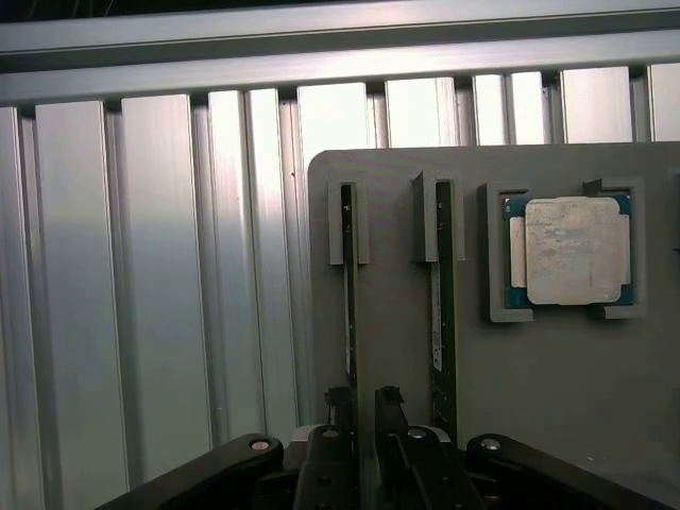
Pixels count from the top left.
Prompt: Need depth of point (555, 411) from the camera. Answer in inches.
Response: 7.0 inches

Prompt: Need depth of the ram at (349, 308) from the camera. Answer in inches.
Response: 6.6 inches

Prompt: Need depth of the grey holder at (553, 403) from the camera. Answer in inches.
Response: 7.0 inches

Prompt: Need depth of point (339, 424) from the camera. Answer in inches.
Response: 4.4 inches

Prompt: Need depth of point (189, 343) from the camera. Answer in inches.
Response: 7.5 inches

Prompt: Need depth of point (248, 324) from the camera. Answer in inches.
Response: 7.5 inches

